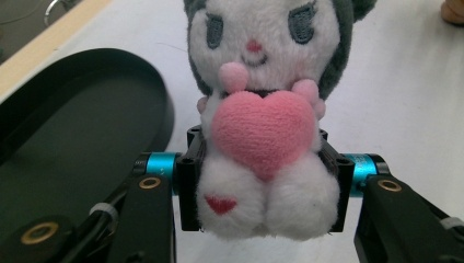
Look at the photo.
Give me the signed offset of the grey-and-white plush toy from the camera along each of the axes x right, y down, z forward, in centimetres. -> (0.7, -0.3, 5.3)
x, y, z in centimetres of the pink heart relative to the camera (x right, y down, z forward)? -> (0.7, 0.0, 5.2)
